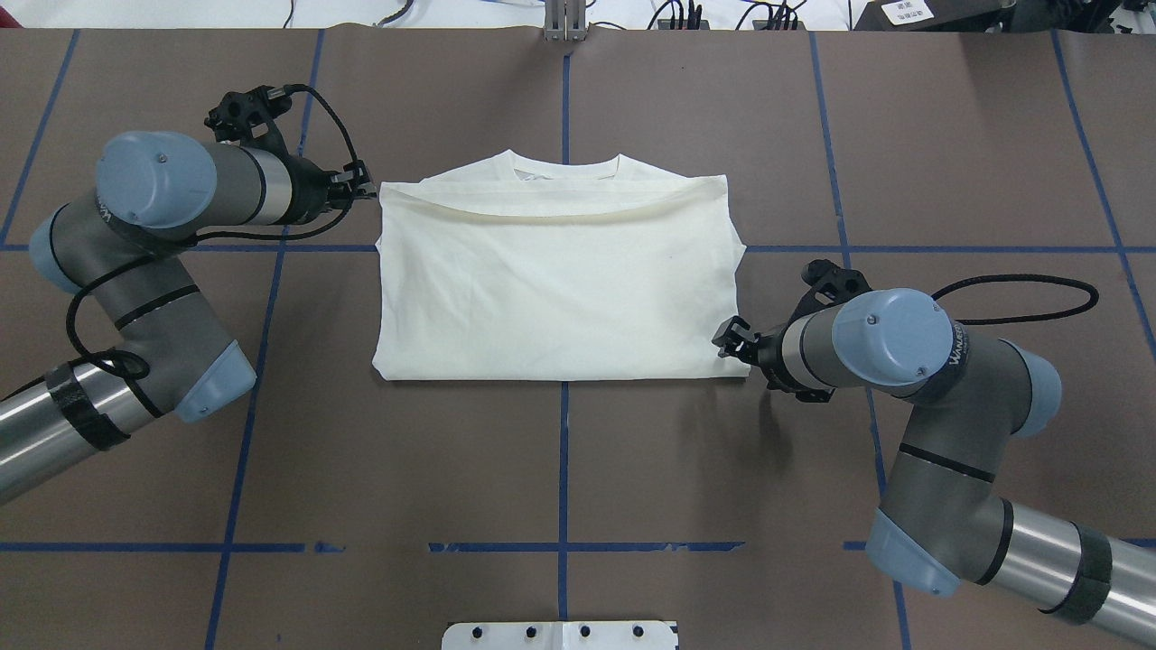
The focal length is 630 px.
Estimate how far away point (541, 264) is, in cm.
88.5
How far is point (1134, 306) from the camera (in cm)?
87.9
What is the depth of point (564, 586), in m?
0.74
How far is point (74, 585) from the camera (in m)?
0.73
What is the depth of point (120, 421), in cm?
54.4
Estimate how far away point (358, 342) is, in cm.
85.0
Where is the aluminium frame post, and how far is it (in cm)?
(564, 20), 99.1 cm
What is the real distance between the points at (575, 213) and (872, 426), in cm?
49.0
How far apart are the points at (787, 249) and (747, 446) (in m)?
0.29
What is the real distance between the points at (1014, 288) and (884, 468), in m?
0.34
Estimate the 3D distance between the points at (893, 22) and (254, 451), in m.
1.20
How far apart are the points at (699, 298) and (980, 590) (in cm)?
48.1
